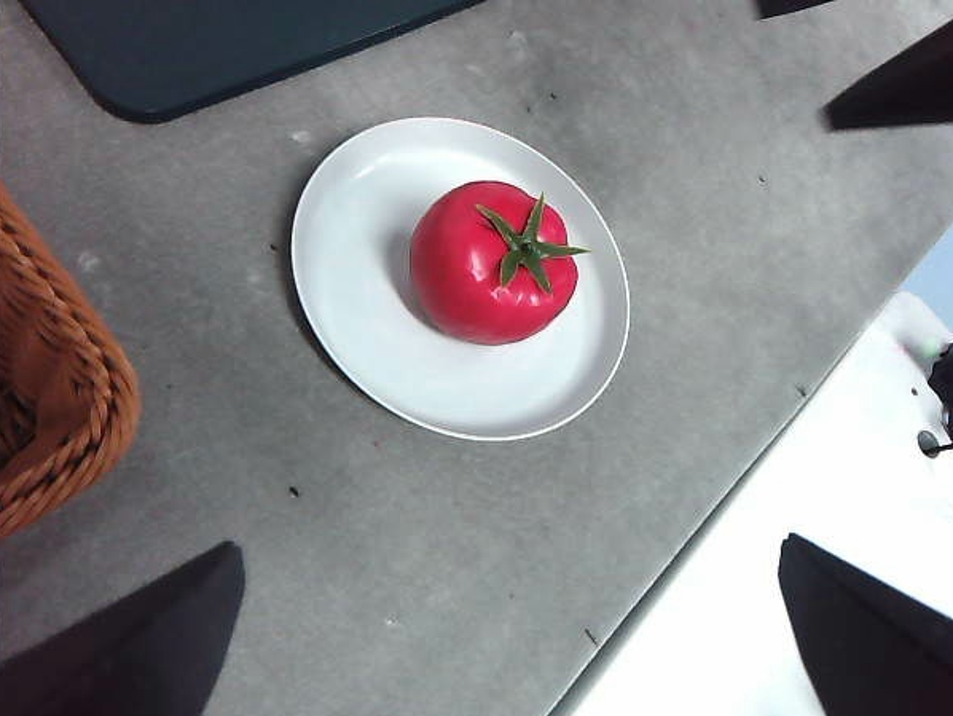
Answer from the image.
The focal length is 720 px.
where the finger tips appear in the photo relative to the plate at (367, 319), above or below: Below.
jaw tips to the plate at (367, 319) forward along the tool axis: 0.247 m.
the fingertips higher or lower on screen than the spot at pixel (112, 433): Lower.
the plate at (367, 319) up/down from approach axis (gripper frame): Down by 0.026 m.
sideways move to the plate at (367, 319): Left by 0.075 m.
